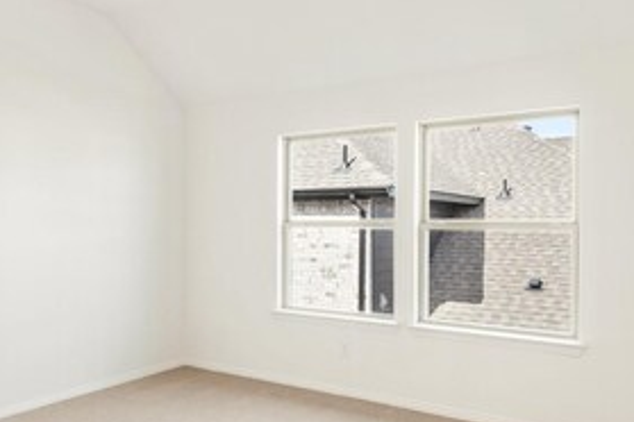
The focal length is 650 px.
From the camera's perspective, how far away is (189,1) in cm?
489

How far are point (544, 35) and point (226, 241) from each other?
3019 mm

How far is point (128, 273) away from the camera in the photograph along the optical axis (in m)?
5.43

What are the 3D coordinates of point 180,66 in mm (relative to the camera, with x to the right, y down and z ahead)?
(-1218, -1261, 5621)

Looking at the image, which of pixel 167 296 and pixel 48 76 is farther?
pixel 167 296

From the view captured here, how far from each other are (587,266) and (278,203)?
2429 mm

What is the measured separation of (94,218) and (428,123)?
2.70 metres

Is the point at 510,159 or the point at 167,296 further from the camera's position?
the point at 167,296

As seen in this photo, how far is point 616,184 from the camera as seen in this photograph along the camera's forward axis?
14.2 ft

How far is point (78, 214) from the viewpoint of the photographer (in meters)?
4.95

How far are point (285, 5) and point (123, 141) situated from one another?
1.81 meters

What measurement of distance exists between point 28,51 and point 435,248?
3350 mm

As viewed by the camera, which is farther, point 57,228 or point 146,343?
point 146,343

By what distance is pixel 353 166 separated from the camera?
18.2ft

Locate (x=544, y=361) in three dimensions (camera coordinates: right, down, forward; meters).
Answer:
(1.44, 1.00, 4.52)

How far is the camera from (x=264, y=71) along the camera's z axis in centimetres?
540

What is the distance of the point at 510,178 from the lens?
480cm

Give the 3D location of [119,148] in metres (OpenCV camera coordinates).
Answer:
(-1.70, -0.53, 5.37)

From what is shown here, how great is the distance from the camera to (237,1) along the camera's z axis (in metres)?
4.78

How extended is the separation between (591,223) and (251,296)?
8.96ft

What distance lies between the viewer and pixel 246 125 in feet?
19.0
